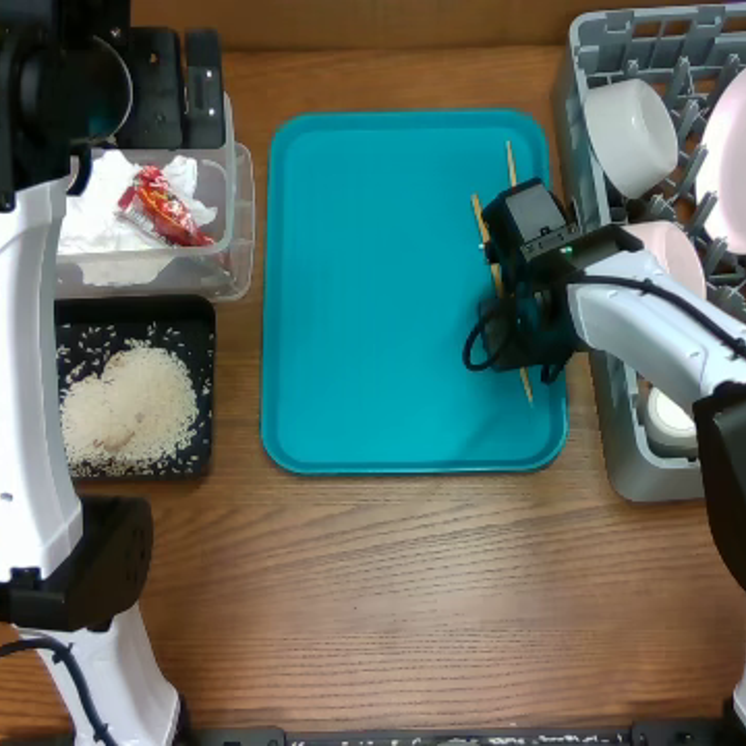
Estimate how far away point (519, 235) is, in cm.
75.4
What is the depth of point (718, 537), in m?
0.55
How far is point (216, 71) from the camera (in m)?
0.55
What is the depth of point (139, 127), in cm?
53.8
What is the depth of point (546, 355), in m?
0.85
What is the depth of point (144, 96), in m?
0.53
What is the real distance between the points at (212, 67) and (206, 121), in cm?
3.1
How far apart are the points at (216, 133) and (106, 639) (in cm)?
29.9
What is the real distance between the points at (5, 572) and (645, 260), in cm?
44.3
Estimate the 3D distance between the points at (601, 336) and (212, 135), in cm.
29.0
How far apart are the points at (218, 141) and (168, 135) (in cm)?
3.2
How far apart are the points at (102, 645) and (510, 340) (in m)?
0.45
